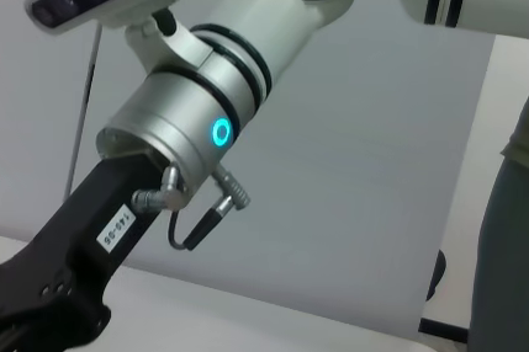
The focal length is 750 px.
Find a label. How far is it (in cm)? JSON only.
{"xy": [112, 233], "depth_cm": 39.0}
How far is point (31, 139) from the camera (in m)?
0.796
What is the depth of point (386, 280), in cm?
77.4
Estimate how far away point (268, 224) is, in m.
0.779
